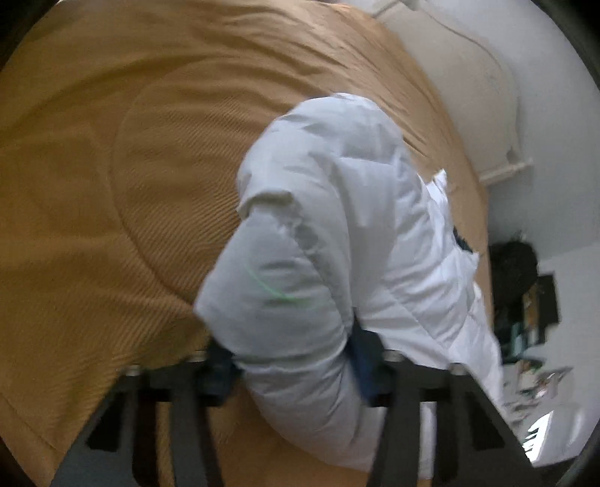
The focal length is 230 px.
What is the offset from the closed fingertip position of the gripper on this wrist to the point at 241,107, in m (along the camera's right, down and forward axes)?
(-0.045, -0.156, 0.032)

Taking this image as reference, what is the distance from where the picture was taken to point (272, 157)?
100 millimetres

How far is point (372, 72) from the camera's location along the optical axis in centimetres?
38.8

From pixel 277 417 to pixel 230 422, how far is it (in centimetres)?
4.7

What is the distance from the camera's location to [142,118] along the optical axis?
11.1 centimetres

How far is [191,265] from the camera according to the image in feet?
0.389

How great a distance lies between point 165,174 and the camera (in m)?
0.119

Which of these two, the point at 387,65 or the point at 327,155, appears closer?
the point at 327,155

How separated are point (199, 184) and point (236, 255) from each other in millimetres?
72

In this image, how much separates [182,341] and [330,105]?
0.166 m

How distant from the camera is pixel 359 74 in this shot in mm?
325

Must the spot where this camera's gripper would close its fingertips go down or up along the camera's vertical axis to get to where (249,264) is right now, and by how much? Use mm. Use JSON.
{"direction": "up", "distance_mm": 30}

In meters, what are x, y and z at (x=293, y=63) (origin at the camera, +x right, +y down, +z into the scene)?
(-0.003, -0.232, 0.215)

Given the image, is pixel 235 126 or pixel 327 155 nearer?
pixel 327 155

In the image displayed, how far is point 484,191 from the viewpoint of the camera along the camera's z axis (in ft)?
4.091

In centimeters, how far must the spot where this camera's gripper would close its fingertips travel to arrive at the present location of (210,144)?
12.4

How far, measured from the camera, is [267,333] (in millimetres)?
82

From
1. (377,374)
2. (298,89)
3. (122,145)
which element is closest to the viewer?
(377,374)

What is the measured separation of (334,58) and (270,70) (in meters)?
0.175

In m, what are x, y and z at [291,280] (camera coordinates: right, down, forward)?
(-0.001, 0.010, 0.083)

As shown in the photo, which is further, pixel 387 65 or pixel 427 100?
pixel 427 100

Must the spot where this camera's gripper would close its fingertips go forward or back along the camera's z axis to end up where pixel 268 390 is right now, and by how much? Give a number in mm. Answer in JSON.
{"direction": "back", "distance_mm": 49}

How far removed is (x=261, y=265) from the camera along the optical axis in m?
0.082

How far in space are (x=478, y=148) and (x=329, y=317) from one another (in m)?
1.807

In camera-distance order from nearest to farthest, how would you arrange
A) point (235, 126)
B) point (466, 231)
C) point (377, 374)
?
point (377, 374)
point (235, 126)
point (466, 231)

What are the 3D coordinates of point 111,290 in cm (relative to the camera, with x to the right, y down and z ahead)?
(-9.3, 1.9, 8.8)

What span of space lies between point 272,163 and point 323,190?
0.026 meters
